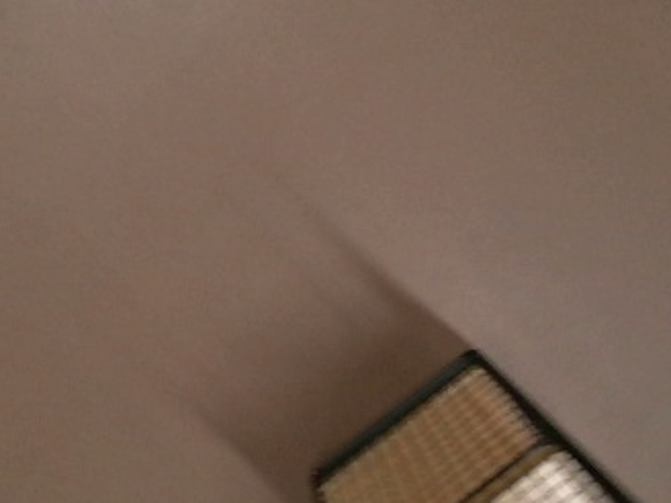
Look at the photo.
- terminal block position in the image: not in view
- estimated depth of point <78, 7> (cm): 52.3
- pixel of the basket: <449, 473>
